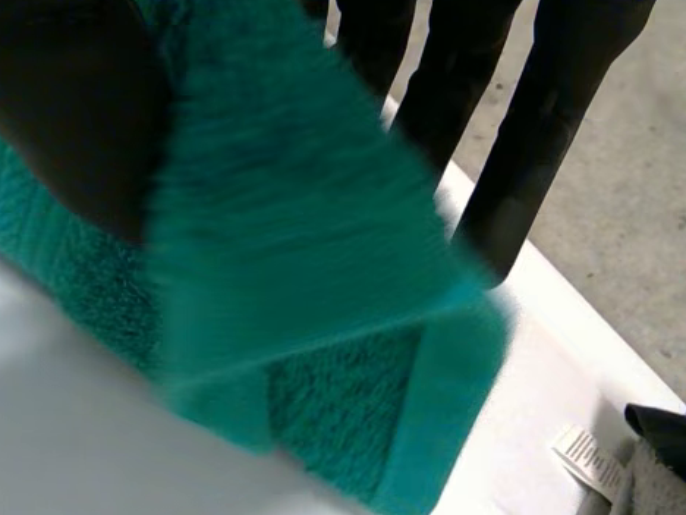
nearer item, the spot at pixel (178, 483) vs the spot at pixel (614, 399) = the spot at pixel (178, 483)
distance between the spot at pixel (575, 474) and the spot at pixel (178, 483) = 0.207 m
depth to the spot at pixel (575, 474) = 0.274 m
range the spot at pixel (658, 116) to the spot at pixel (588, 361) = 0.236 m
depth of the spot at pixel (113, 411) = 0.137 m
